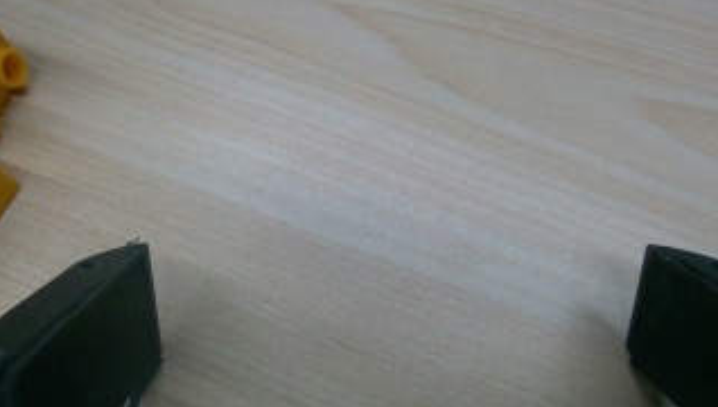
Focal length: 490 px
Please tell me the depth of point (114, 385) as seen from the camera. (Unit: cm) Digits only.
6.9

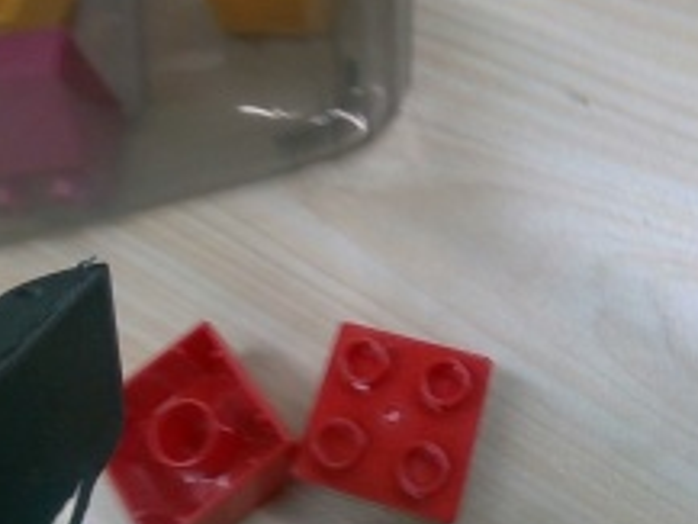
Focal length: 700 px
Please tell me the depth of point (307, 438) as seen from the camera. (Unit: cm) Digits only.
13.3

